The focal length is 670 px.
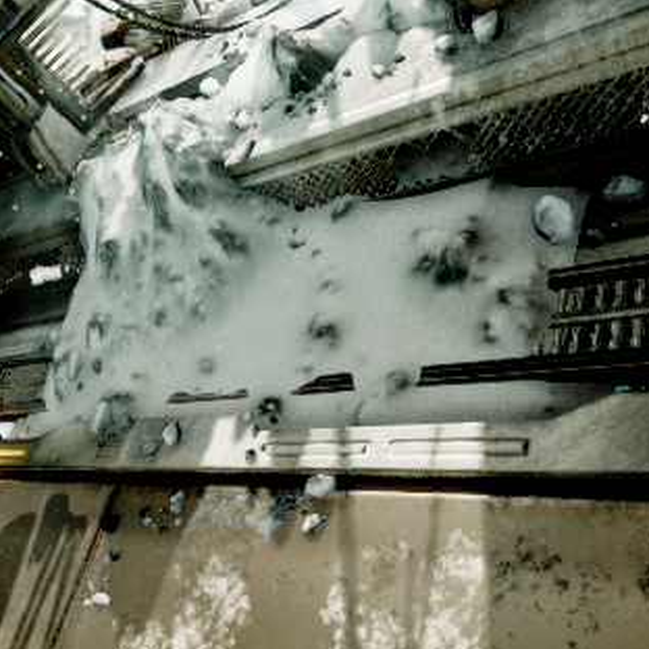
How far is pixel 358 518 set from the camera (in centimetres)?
285

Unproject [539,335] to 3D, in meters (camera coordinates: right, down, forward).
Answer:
(0.94, 0.06, 2.86)

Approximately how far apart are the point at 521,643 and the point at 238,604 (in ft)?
4.46

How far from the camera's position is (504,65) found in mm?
3381

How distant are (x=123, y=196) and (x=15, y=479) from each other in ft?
6.89

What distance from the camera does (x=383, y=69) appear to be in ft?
13.0

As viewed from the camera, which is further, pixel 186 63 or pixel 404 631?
pixel 186 63

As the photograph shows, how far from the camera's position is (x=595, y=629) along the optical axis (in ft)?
6.75

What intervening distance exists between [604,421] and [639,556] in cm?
53

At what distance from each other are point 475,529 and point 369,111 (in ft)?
7.79

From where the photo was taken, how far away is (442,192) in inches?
144

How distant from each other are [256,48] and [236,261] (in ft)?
5.03

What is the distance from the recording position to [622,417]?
241 centimetres

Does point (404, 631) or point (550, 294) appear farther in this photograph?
point (550, 294)

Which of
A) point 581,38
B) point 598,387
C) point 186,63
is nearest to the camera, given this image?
point 598,387

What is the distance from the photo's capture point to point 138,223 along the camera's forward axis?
471 cm

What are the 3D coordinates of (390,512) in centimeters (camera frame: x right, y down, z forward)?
(29, 82, 278)

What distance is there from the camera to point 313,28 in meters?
4.84

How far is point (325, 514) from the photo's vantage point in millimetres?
2970

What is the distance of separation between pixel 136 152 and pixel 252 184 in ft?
3.51

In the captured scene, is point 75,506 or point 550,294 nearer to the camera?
point 550,294

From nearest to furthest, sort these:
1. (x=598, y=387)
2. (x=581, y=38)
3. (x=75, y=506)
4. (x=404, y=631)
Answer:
(x=404, y=631), (x=598, y=387), (x=581, y=38), (x=75, y=506)

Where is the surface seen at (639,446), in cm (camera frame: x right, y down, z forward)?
(114, 44, 231)
